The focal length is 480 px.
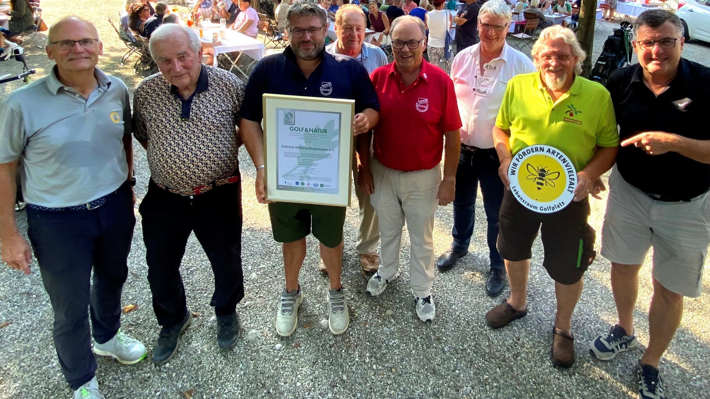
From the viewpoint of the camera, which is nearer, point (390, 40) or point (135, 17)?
point (390, 40)

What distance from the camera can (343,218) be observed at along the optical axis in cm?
299

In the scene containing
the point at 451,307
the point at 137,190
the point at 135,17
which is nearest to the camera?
the point at 451,307

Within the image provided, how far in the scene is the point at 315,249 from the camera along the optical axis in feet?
13.9

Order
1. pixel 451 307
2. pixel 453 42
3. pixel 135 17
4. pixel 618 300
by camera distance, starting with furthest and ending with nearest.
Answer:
1. pixel 453 42
2. pixel 135 17
3. pixel 451 307
4. pixel 618 300

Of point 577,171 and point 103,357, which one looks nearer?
point 577,171

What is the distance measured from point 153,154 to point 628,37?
8901 mm

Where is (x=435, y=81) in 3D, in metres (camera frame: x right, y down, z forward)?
(0.47, -0.70, 2.80)

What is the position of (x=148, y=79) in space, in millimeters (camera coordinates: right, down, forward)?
(-1099, -640, 2557)

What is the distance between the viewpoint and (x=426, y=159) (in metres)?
2.95

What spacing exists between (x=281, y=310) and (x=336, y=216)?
2.60 ft

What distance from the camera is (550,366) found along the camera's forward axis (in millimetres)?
2877

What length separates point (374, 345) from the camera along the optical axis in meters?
3.07

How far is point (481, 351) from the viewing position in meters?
3.01

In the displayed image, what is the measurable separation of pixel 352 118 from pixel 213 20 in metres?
12.2

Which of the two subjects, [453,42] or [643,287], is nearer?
[643,287]

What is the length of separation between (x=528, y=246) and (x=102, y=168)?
7.98 ft

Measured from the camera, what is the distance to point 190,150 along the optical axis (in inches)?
97.8

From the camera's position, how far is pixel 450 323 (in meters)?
3.27

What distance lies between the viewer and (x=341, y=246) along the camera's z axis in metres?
3.18

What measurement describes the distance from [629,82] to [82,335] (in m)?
3.11

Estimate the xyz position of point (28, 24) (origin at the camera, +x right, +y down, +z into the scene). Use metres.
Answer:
(-7.78, -4.18, 11.54)

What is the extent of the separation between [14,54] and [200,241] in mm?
7703
